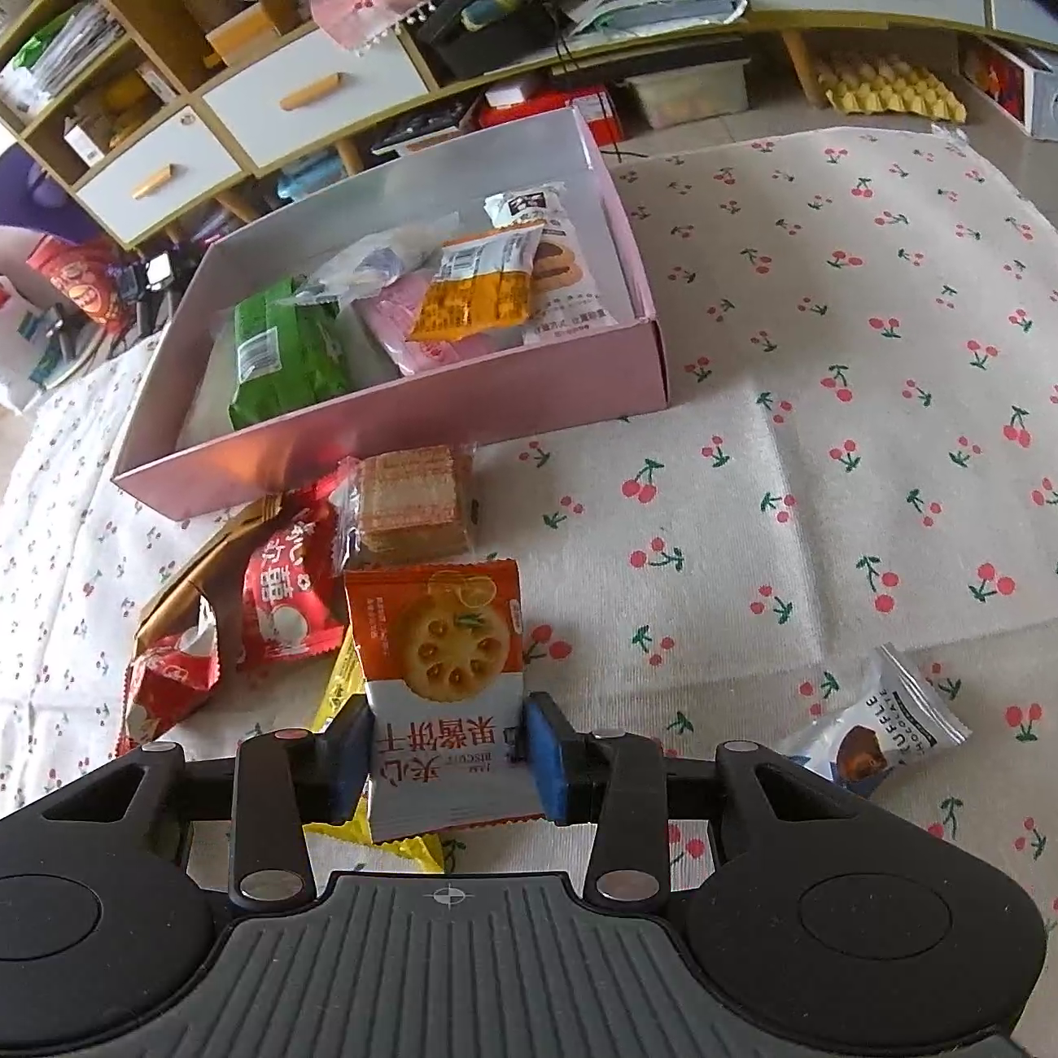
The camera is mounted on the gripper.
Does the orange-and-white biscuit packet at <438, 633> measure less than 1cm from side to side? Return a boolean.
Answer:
false
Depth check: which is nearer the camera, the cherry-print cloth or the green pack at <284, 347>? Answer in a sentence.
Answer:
The cherry-print cloth is closest.
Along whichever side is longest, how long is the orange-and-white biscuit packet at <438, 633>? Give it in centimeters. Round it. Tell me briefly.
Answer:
Around 6cm, longest side.
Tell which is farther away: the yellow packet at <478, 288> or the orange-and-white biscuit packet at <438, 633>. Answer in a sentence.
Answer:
I think the yellow packet.
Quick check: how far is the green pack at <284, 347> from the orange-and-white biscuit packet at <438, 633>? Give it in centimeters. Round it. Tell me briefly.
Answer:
17cm
